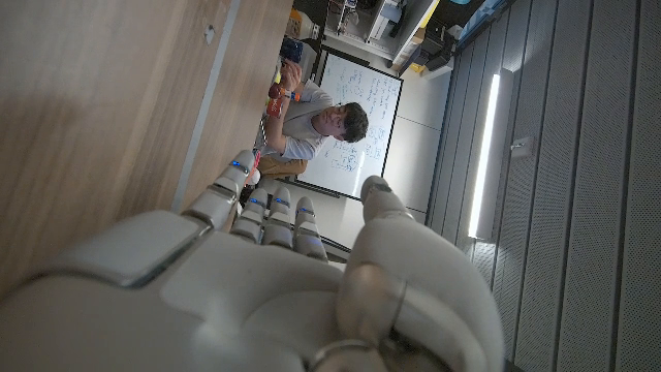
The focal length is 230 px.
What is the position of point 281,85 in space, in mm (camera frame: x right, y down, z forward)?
(-184, -405, 944)

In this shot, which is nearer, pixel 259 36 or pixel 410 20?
pixel 259 36

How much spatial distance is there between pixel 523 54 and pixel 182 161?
247.1 cm

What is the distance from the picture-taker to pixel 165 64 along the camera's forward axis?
0.165m

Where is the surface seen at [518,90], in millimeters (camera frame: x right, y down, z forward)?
(1453, -704, 1723)

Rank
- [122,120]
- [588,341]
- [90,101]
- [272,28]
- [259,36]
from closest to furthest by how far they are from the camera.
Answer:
[90,101]
[122,120]
[259,36]
[272,28]
[588,341]

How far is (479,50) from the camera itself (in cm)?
228.7

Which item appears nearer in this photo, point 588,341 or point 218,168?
point 218,168

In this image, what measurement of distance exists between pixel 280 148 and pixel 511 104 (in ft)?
5.896

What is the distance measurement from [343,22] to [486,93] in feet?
4.775

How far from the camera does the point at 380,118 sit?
215.3 cm

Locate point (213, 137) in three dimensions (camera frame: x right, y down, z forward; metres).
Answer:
(-0.137, -0.060, 0.279)

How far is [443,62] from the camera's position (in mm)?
2253

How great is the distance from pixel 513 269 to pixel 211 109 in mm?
1844

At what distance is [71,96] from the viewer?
0.108 metres

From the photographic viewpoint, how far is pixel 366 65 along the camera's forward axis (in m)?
2.157

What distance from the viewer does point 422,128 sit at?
250.0cm

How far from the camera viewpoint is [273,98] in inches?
32.02

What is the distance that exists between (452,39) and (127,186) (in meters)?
2.844

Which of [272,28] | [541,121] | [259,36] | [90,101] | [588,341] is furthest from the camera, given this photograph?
[541,121]

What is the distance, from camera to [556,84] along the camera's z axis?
1.456 meters

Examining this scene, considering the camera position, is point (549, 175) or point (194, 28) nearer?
point (194, 28)

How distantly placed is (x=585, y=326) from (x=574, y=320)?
3.8 centimetres
